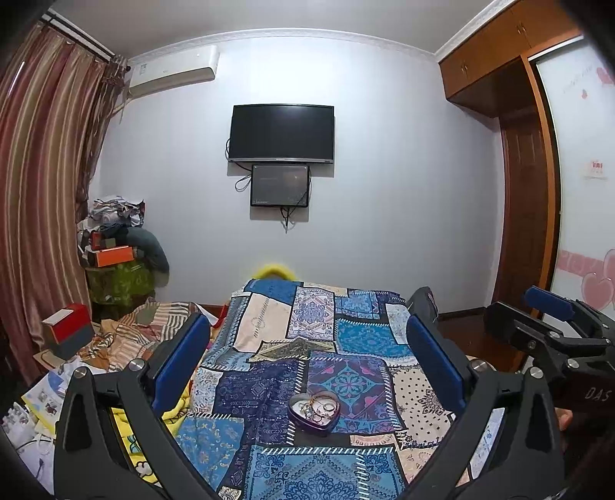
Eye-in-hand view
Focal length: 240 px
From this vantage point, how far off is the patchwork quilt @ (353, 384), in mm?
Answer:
~453 millimetres
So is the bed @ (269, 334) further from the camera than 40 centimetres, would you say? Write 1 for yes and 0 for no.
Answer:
1
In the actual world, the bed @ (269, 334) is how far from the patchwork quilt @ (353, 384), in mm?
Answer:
~383 millimetres
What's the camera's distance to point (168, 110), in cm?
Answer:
~144.2 centimetres
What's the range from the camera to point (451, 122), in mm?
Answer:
~1580 millimetres
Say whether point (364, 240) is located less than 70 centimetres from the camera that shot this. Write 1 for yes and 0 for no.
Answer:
0
